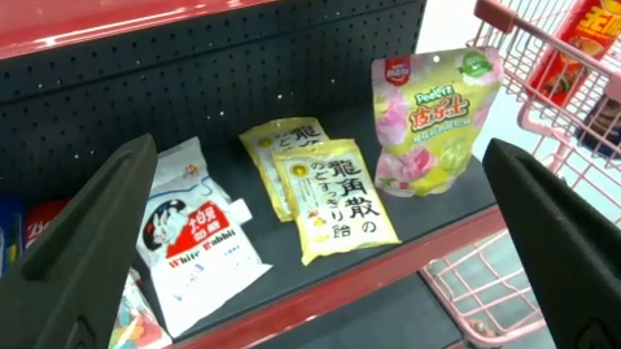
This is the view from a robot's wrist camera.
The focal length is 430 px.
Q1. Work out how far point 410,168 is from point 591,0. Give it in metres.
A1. 0.295 metres

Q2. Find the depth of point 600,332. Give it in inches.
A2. 3.3 inches

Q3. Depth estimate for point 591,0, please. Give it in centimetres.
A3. 52.7 centimetres

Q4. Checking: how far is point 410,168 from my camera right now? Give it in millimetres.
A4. 573 millimetres

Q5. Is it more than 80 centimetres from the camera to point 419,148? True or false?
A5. False

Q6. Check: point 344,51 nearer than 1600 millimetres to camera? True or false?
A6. True

